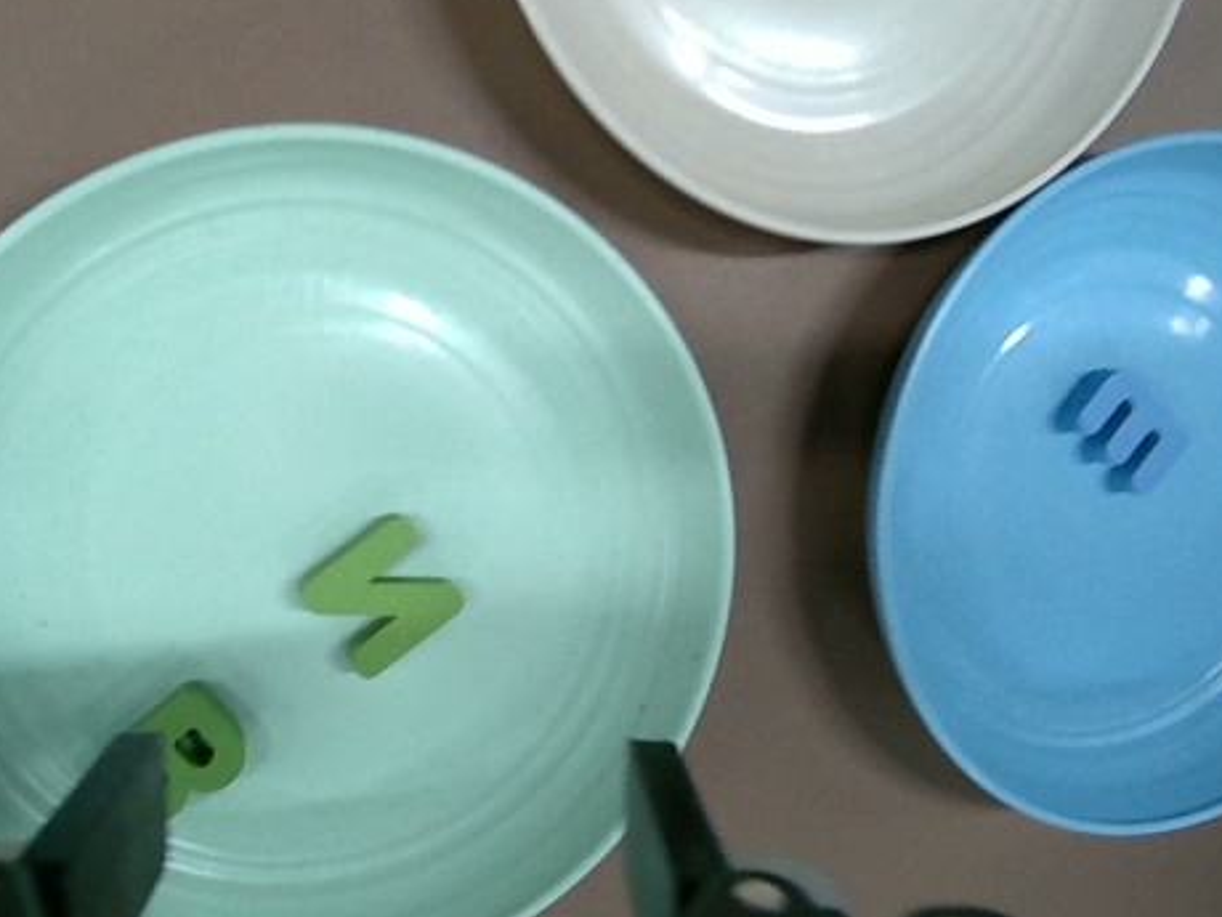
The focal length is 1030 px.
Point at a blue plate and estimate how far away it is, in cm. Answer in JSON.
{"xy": [1085, 498], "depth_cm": 28.3}
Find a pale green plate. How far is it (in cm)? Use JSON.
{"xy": [253, 341], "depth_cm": 23.3}
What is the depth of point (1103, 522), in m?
0.28
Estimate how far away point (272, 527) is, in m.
0.24
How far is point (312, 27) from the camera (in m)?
0.24
